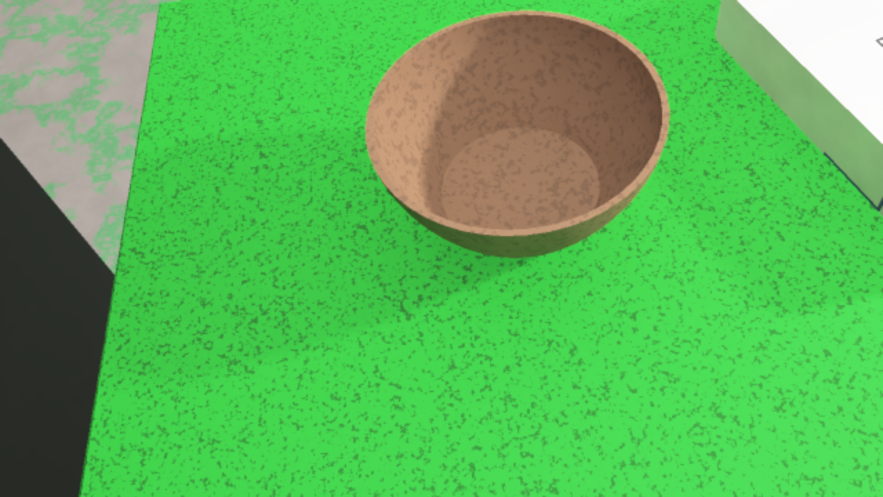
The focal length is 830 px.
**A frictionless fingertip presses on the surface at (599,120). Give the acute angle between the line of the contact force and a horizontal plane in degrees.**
31

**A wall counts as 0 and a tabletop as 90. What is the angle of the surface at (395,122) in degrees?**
21

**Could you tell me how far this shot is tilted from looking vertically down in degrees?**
35

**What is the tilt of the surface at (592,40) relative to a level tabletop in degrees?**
78

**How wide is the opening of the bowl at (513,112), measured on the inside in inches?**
4.3

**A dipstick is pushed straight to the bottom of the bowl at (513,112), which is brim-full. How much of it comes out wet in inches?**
1.8

